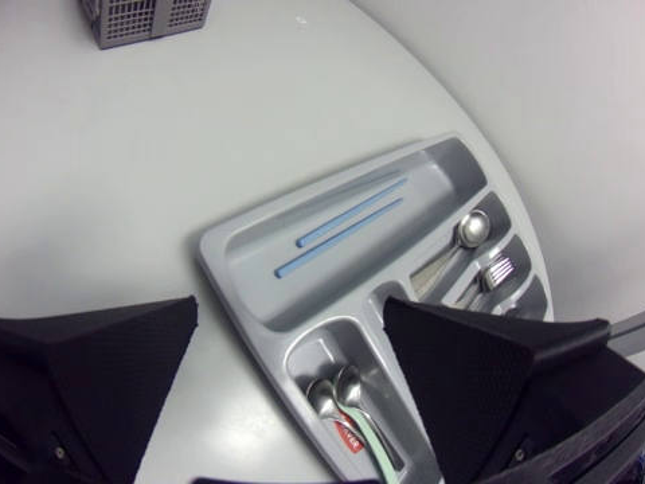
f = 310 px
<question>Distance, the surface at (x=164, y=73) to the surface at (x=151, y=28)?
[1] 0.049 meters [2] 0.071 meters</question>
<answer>2</answer>
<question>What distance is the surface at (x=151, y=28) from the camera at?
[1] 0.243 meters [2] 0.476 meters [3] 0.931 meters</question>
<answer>1</answer>
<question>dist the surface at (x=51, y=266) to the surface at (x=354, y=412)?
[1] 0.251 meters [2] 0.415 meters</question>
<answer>1</answer>
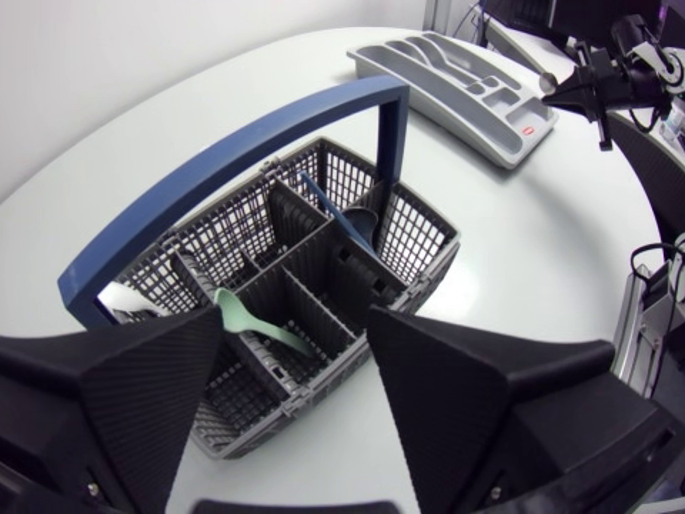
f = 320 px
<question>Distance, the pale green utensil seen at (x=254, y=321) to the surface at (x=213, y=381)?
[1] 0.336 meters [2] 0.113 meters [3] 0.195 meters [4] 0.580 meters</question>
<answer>2</answer>
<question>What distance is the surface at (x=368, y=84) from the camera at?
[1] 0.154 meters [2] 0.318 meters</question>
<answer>1</answer>
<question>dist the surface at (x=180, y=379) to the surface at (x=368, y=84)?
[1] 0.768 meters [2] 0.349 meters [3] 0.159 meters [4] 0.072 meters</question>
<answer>3</answer>
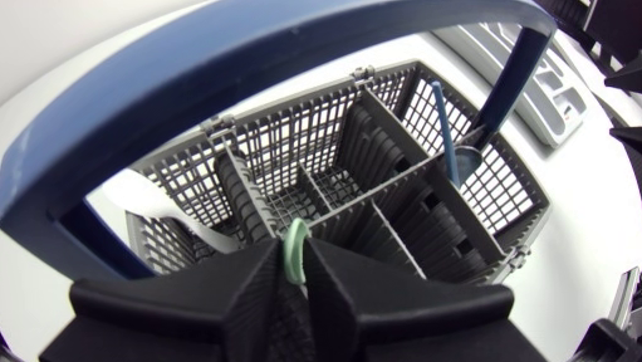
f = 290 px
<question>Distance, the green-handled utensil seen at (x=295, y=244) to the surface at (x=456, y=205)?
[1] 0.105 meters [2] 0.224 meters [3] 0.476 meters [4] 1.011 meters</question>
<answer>1</answer>
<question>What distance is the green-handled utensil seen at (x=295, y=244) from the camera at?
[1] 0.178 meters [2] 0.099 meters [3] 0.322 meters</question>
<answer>2</answer>
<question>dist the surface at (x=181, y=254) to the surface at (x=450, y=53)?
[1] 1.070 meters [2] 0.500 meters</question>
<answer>2</answer>
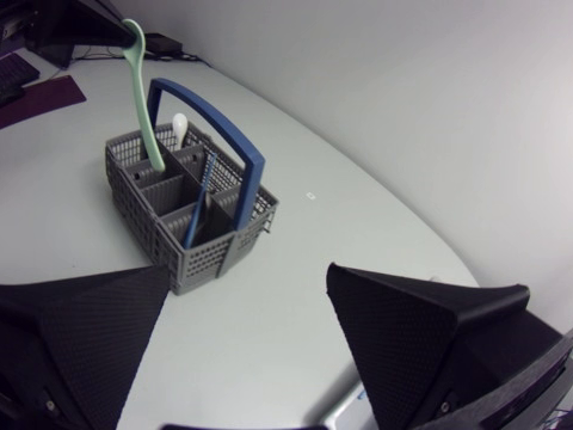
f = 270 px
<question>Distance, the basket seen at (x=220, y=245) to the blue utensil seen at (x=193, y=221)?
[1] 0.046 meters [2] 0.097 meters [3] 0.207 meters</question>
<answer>1</answer>
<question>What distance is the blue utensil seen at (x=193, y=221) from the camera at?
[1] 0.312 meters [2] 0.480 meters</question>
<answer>1</answer>
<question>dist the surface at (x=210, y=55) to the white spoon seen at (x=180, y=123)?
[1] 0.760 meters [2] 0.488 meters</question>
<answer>1</answer>
